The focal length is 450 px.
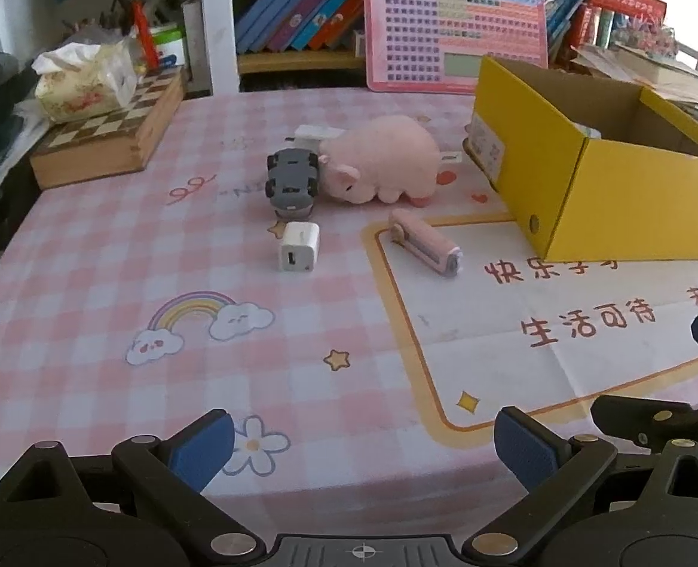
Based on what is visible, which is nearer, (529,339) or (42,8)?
(529,339)

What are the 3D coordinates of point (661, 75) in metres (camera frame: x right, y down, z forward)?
(0.516, -0.359, 0.551)

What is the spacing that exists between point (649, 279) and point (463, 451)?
25.8 centimetres

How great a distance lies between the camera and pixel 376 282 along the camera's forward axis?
330 mm

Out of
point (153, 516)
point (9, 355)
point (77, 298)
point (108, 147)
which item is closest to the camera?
point (153, 516)

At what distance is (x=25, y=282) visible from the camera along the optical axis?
32.5cm

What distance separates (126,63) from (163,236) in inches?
11.87

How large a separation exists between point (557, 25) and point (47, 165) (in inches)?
34.07

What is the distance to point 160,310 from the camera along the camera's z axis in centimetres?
30.4

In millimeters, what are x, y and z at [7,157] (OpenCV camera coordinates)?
(-429, -164, 422)

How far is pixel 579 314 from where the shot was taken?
0.308 m

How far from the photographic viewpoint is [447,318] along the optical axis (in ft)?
1.000

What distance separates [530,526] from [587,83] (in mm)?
539

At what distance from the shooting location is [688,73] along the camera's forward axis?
568mm

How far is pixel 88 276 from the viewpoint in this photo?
33.0cm

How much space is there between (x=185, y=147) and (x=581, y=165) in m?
0.430

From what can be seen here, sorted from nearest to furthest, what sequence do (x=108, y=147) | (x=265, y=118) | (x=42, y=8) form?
1. (x=108, y=147)
2. (x=265, y=118)
3. (x=42, y=8)

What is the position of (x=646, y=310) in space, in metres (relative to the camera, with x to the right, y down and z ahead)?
(0.248, 0.020, 0.313)

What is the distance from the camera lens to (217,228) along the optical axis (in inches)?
14.80

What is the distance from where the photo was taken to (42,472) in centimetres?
7.3

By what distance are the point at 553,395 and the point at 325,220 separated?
23.4cm

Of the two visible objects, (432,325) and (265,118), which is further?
(265,118)
